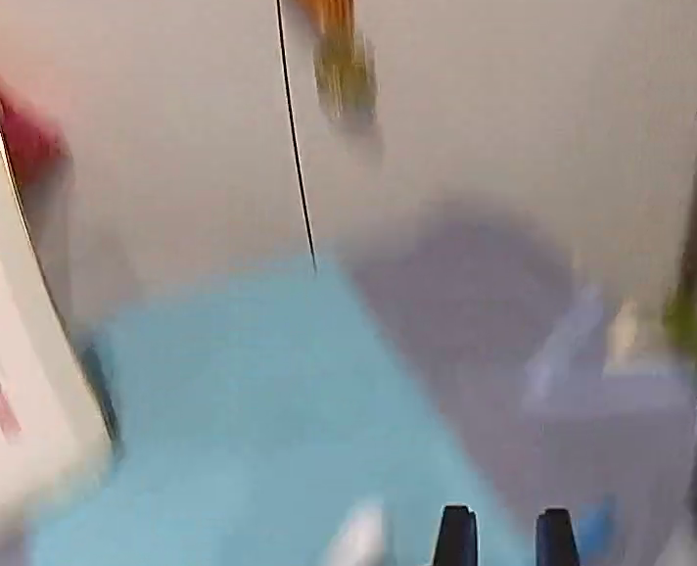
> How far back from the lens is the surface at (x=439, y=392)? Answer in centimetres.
33.4 centimetres.
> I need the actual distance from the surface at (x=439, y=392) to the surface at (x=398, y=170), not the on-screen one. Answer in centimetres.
36.7 centimetres.
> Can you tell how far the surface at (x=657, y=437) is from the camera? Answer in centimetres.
27.9 centimetres.
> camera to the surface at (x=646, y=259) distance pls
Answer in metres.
0.794 metres.
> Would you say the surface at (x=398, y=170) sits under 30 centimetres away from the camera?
Nope.
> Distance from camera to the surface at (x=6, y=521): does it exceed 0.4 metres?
Nope.
